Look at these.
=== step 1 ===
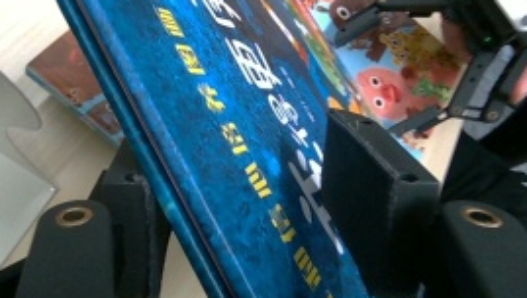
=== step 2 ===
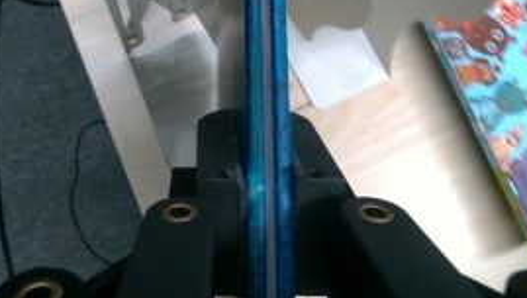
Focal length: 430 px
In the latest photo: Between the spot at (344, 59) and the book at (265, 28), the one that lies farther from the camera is the spot at (344, 59).
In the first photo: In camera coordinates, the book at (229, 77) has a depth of 0.130 meters.
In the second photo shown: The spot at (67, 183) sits 0.944 meters from the camera.
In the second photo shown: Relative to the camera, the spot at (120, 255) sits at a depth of 0.947 meters.
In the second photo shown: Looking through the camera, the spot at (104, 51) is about 0.379 meters away.
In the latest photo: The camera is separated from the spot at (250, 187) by 0.080 meters.
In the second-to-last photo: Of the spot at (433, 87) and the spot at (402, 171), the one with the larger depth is the spot at (433, 87).
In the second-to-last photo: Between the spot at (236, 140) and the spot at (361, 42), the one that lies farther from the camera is the spot at (361, 42).
